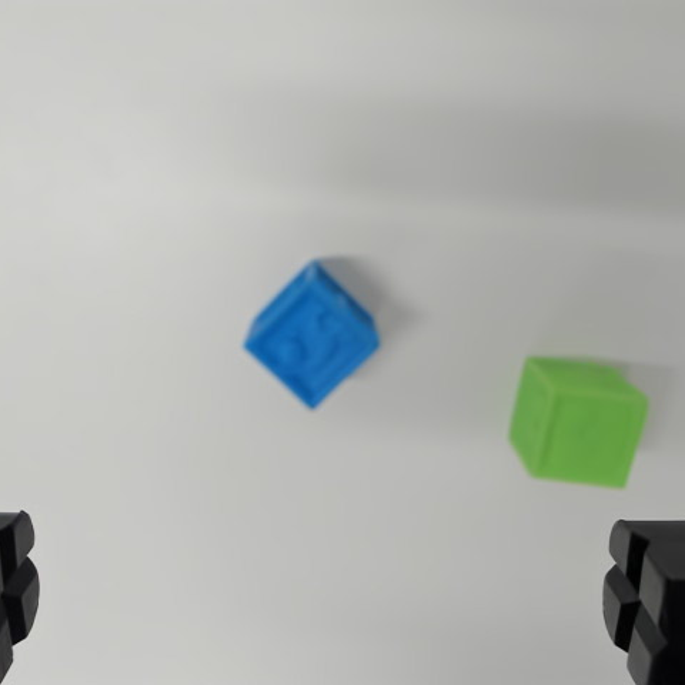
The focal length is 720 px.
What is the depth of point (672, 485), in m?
0.468
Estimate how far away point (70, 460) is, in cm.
46.0
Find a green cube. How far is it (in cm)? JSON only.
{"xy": [575, 423], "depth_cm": 40.1}
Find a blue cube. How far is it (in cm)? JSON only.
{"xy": [313, 334], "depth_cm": 39.0}
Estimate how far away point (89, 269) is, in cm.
42.6
